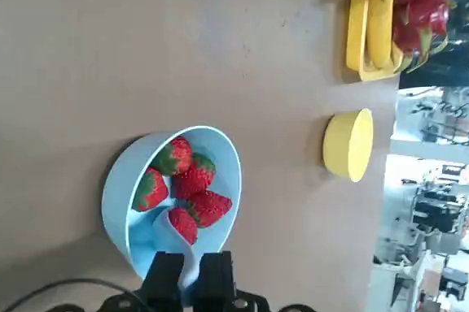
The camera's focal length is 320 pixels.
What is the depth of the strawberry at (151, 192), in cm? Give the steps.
Actual span ~ 2.8 cm
Edges: (142, 210), (161, 174)
Apparent span = sqrt((161 - 142)**2 + (210 - 174)**2) = 41 px
Depth = focal length * actual span / apparent span = 320 * 2.8 / 41 = 21.9 cm
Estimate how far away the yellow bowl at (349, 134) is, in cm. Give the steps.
Actual span ~ 10.0 cm
Edges: (346, 177), (349, 112)
Apparent span = sqrt((349 - 346)**2 + (177 - 112)**2) = 65 px
Depth = focal length * actual span / apparent span = 320 * 10.0 / 65 = 49.2 cm
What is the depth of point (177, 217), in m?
0.24
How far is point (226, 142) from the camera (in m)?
0.24
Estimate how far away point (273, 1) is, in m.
0.34
